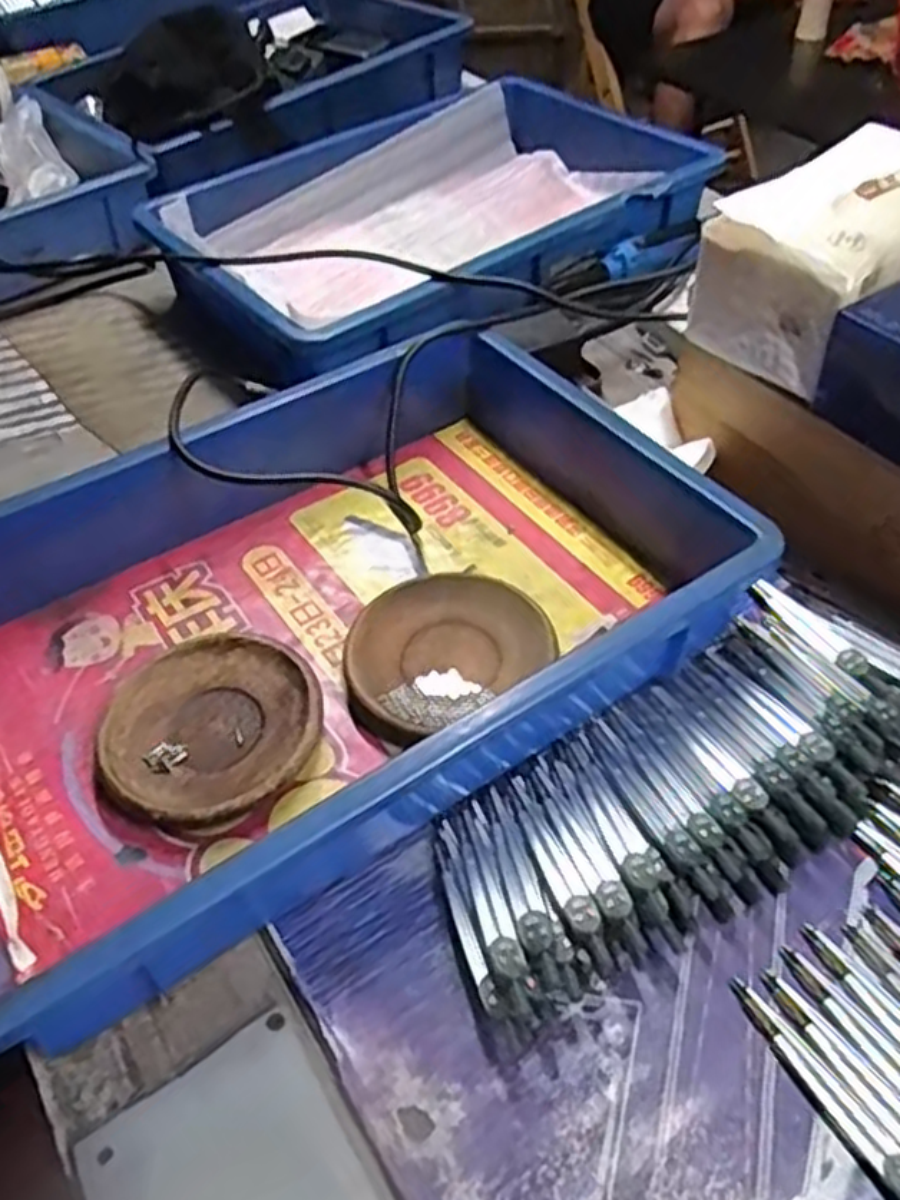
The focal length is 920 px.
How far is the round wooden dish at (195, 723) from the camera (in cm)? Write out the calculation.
Edges: (96, 734), (322, 734)
True size: about 12.0 cm
Size in the image = 322 - 96 = 226 px
Distance = focal length * true size / size in the image = 920 * 12.0 / 226 = 48.8 cm
